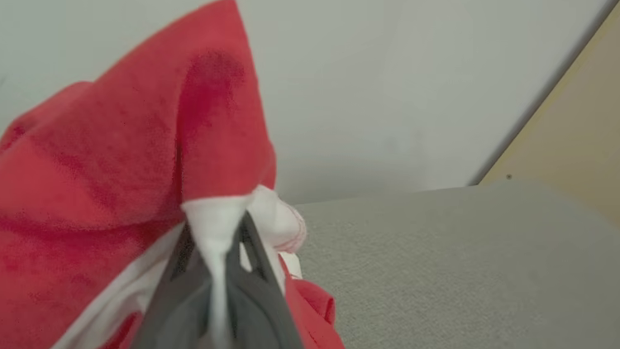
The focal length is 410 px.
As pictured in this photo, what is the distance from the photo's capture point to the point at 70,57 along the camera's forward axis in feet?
1.197

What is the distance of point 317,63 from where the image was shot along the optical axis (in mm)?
564

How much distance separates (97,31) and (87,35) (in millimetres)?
11

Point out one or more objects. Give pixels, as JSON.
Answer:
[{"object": "red soft-fabric clothing", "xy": [93, 193]}]

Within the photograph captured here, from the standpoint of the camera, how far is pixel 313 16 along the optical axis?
514 millimetres

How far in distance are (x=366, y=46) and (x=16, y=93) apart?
1.461 feet

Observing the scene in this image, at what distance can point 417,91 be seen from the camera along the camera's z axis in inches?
27.24

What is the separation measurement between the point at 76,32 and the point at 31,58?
0.162ft

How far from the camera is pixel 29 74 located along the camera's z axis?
0.349 m

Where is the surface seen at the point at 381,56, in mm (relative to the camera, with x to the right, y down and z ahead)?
(98, -168, 615)

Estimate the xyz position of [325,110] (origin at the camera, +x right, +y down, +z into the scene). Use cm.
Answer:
(2.0, -9.6, 62.8)

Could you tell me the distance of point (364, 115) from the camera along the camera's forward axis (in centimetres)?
67.0

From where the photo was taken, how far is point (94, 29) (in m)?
0.365

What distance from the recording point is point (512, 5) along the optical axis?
0.665 metres
